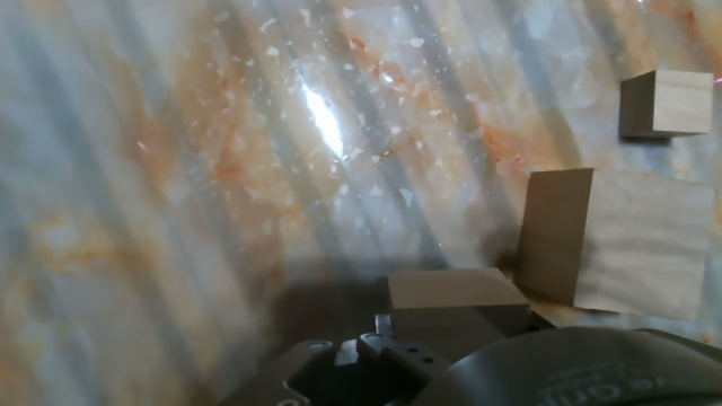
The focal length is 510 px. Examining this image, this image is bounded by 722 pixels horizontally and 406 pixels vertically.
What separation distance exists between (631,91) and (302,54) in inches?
6.72

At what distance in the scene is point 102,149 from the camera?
0.819ft

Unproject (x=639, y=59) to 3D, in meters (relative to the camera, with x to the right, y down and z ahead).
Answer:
(0.146, -0.079, 0.276)

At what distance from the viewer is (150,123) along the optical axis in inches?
9.91

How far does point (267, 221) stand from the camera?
0.850 ft

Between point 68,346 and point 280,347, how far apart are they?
102 mm

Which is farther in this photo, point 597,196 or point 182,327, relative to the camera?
point 182,327

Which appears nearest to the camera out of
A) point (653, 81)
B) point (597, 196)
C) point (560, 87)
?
point (597, 196)

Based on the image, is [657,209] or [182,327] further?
[182,327]

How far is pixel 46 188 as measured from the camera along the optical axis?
0.812 ft

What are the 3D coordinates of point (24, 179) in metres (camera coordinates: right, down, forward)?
(-0.166, -0.012, 0.246)

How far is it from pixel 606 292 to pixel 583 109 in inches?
4.24

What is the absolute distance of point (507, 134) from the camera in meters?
0.27

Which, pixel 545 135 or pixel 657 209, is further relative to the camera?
pixel 545 135

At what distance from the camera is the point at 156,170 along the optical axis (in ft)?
0.83

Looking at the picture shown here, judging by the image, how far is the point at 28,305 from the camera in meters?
0.25

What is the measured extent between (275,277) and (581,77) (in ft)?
0.63

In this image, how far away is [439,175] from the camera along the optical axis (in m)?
0.27

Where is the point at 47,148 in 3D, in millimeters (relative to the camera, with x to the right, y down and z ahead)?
(-155, -27, 247)

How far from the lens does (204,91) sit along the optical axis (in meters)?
0.25

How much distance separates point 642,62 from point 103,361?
319 mm

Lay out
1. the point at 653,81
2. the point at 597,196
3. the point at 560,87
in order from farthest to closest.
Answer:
the point at 560,87 → the point at 653,81 → the point at 597,196
